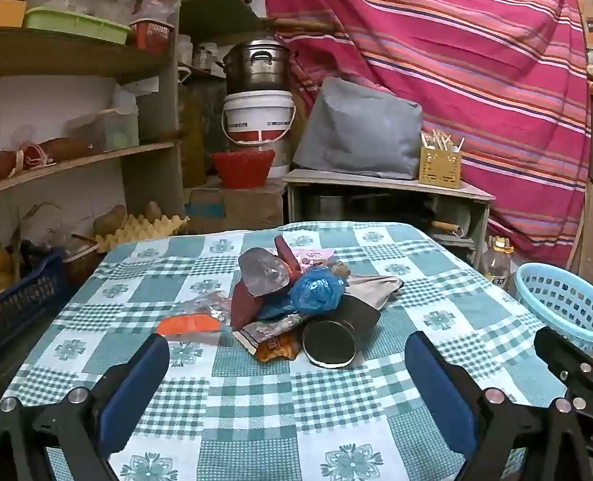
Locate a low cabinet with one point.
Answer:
(388,192)

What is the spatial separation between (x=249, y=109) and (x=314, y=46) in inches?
18.35

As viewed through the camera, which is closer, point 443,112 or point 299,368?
point 299,368

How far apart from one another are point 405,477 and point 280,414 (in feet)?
0.397

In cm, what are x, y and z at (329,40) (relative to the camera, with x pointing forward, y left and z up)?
(108.3, -16.1, 92.1)

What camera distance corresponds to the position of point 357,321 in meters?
0.272

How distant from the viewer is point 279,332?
26.6cm

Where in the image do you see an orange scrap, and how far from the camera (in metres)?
[187,325], 0.294 metres

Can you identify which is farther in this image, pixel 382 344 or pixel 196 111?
pixel 196 111

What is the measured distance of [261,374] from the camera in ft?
0.856

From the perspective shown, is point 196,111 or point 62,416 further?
point 196,111

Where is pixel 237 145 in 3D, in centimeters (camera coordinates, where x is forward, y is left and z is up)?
(110.5, 23.5, 38.8)

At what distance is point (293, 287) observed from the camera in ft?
0.819

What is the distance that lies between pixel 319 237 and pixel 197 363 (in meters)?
0.388

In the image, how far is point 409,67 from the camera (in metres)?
1.035

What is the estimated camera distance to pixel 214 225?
0.947 metres

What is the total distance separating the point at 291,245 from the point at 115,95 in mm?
795

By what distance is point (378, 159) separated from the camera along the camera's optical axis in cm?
98.6

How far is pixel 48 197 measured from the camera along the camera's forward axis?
58.9 cm

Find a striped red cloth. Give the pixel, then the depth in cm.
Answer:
(448, 76), 102.4 cm

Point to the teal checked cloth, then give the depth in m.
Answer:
(266, 416), 0.213 m

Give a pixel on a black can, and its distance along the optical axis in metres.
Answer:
(334, 339), 0.262 metres

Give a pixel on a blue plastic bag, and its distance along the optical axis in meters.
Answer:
(317, 288), 0.241 meters
